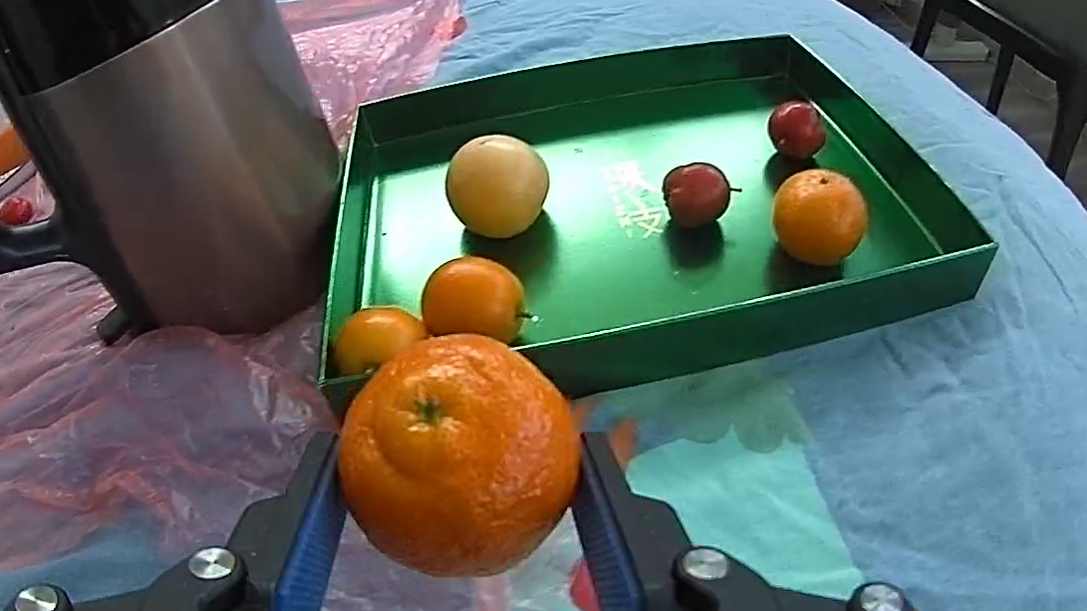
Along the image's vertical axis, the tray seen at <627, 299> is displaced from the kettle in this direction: down.
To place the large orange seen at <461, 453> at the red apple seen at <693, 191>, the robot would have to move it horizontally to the right in the image.
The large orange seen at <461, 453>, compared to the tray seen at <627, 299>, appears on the left side in the image.
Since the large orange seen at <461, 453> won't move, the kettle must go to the right in the image to meet it.
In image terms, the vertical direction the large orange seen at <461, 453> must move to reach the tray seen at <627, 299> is up.
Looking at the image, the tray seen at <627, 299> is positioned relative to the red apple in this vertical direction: down.
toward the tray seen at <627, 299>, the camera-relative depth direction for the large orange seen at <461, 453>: farther
